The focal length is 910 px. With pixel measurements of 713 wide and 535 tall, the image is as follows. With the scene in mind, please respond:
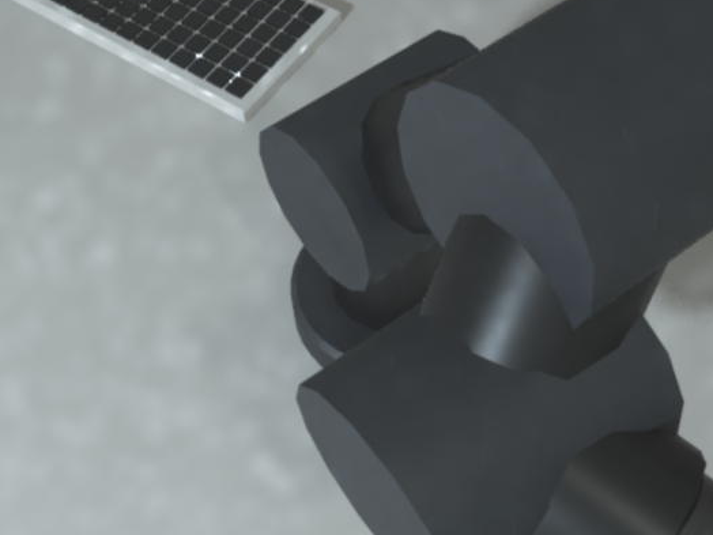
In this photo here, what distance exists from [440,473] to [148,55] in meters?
0.528

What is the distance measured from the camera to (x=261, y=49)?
2.369 feet

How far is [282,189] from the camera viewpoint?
486 millimetres

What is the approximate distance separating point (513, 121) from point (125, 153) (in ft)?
1.565

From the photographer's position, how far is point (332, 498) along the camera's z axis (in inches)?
21.39

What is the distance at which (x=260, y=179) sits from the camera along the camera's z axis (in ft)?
2.204

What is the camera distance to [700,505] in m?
0.312

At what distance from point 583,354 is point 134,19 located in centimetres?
55.6

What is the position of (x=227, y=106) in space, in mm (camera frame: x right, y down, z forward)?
(-99, -123, 695)

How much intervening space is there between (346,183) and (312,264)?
0.176 meters

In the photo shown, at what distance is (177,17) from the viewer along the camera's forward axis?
0.739 m

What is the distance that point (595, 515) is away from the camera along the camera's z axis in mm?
303

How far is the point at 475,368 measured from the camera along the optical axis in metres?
0.305

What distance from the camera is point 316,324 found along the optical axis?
22.31 inches

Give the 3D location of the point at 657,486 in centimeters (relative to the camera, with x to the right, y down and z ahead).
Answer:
(10.0, 7.3, 30.6)

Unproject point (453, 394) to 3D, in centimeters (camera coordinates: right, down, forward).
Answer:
(3.2, 4.2, 30.0)

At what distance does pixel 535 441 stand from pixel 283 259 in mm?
358
